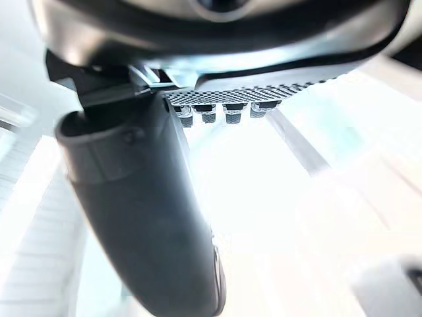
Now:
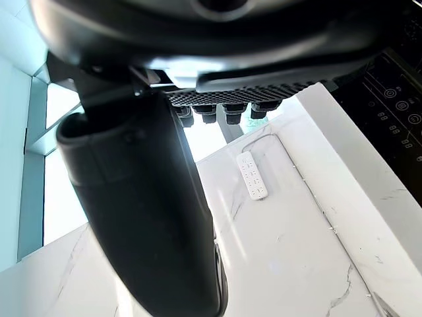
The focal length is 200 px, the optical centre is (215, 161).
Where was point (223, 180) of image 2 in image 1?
[316, 210]
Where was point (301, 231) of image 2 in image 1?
out of view
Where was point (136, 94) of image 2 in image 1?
on the gripper
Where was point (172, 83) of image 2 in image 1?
on the gripper
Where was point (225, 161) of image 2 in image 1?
[313, 188]
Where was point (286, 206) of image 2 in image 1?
[411, 235]
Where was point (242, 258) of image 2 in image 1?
[363, 304]
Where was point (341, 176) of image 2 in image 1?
out of view
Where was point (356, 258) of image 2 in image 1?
out of view
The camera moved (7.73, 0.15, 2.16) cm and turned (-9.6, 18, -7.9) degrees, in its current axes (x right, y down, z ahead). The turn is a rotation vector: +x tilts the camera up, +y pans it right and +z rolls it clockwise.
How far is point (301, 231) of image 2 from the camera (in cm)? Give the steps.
Match in image 1: out of view, so can't triangulate
Estimated depth ≈ 72.3 cm
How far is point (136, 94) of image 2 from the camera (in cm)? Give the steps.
Match in image 1: it moves with the camera, so can't triangulate
Estimated depth ≈ 5.3 cm
